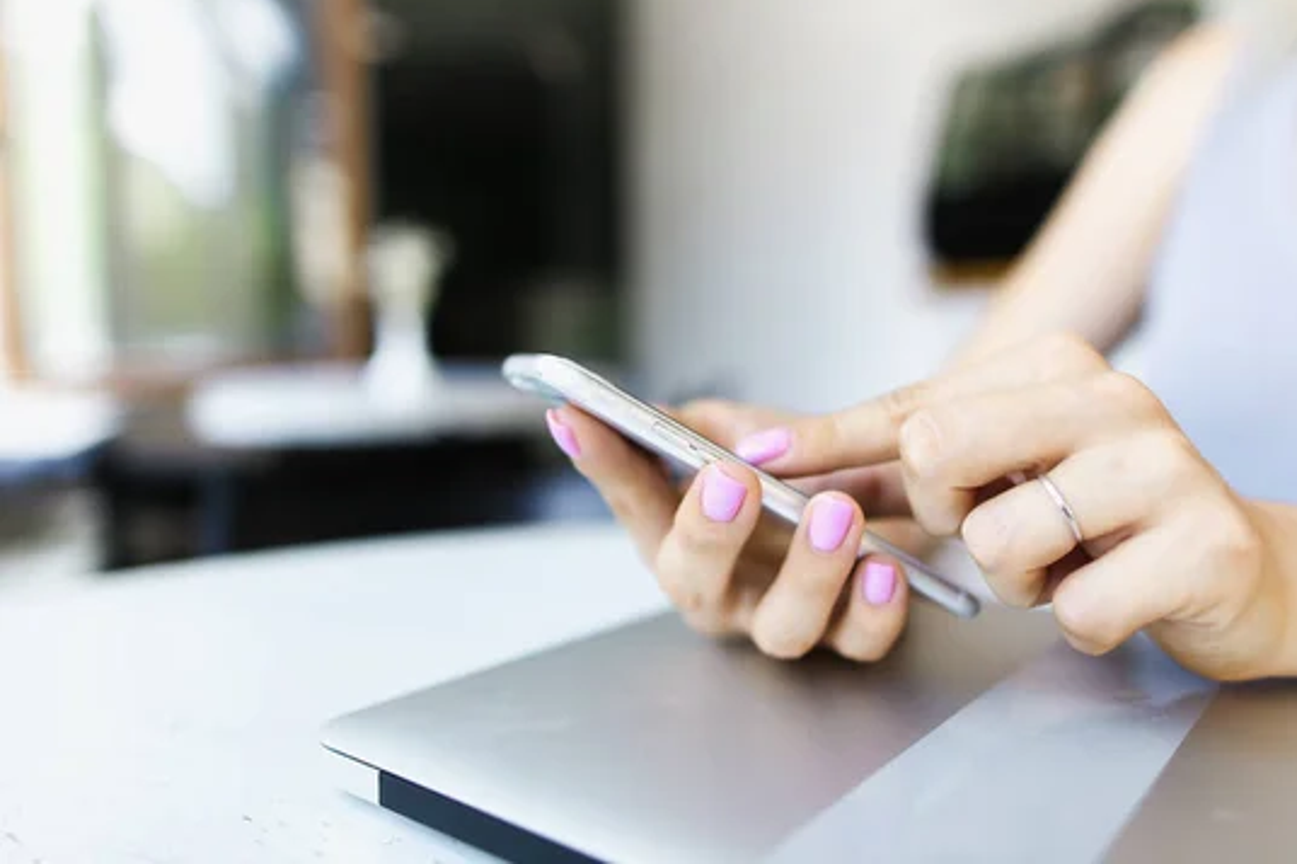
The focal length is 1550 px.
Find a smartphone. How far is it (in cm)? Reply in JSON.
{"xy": [698, 456], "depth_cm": 39.6}
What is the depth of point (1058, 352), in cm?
42.1
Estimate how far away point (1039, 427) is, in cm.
37.8
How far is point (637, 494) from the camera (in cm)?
44.6
